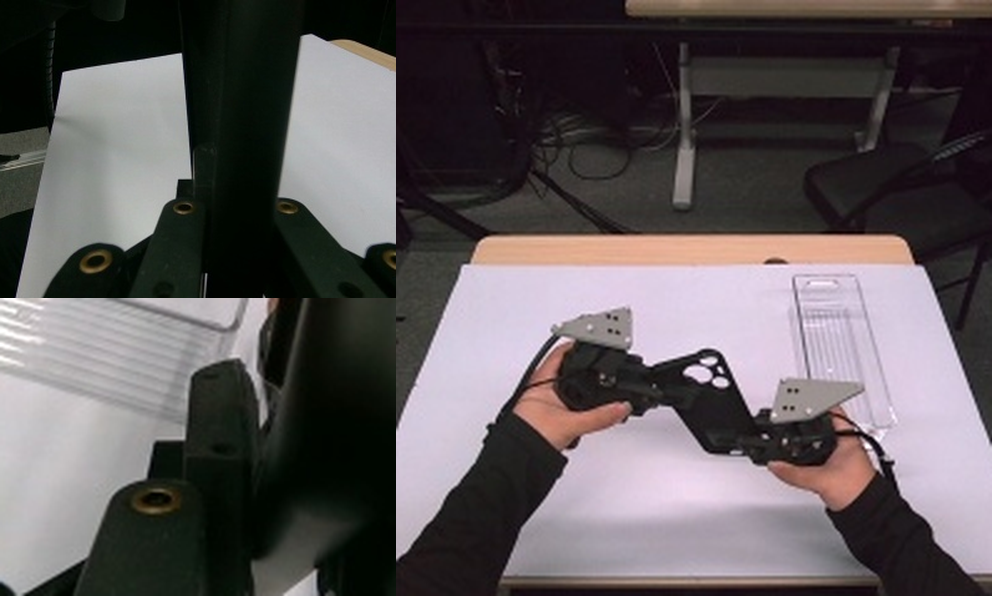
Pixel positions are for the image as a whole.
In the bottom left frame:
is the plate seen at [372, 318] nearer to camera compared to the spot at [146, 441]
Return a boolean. True
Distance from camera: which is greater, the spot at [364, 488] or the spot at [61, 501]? The spot at [61, 501].
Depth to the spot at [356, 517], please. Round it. 3 in.
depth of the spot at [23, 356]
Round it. 14 in.
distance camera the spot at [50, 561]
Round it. 11 in.
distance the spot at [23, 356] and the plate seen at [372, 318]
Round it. 12 in.
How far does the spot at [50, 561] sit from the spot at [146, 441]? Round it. 3 in.
